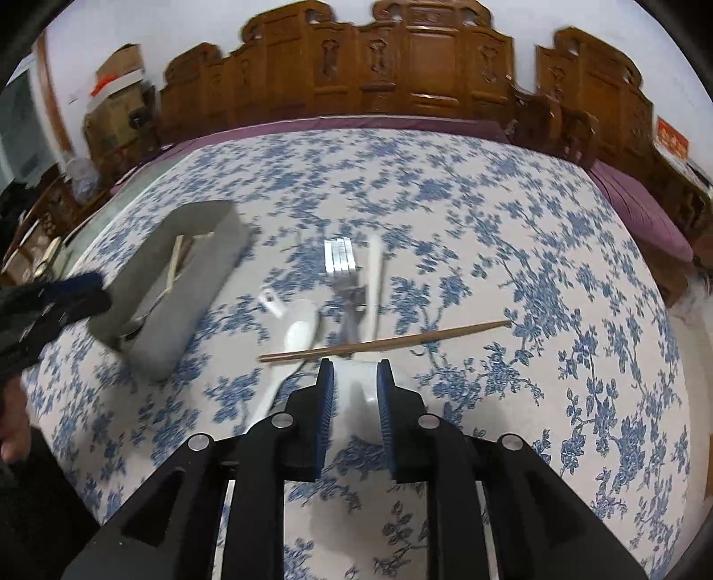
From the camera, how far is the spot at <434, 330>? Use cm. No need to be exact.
Roughly 21 centimeters

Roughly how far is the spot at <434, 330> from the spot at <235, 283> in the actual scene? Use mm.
Roughly 202 millimeters

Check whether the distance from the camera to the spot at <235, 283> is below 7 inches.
No

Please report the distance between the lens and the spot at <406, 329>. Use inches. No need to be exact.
Roughly 9 inches

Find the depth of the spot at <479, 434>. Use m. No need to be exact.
Roughly 0.16 meters

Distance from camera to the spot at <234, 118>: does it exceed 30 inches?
Yes

